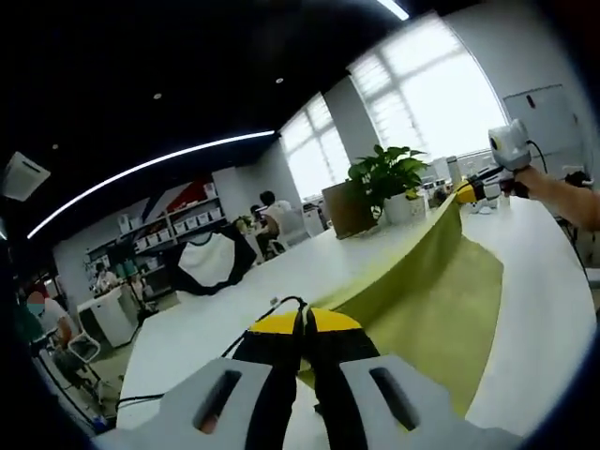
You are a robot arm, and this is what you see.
What's the camera depth reading for the white table at (187,337)?
Answer:
40.6 cm
How far away from the viewer does the spot at (350,337) sit?
Answer:
7.6 cm
Which sits closer to the camera, the spot at (352,142) or the spot at (428,205), in this frame?
Answer:
the spot at (428,205)
How far off is the spot at (266,303) from whoever took this picture?
Answer:
52.2 cm
Seen from the camera, which is farther off, the spot at (202,154) or the spot at (467,150)?
Answer:
the spot at (202,154)
From the camera, how far is the spot at (407,106)?
Answer:
189.0 cm
Between the white table at (187,337) and the spot at (428,205), how far is it?
Answer:
113.6 cm
